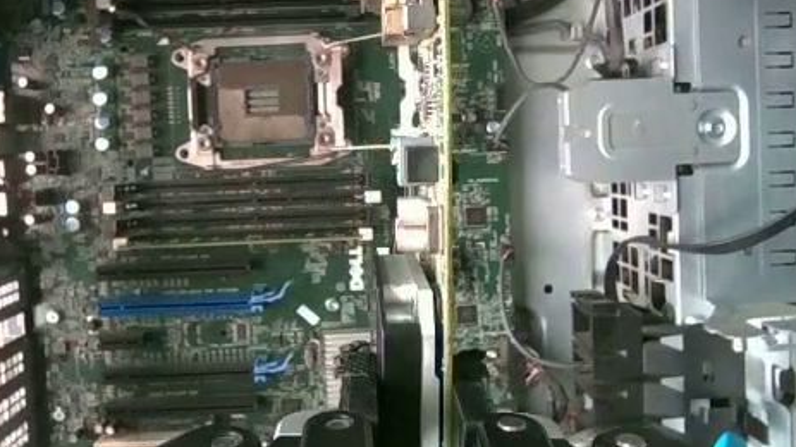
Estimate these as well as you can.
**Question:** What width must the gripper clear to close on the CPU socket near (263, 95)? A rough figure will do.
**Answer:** 0.09 meters

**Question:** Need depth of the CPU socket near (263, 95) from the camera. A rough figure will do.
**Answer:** 0.39 meters

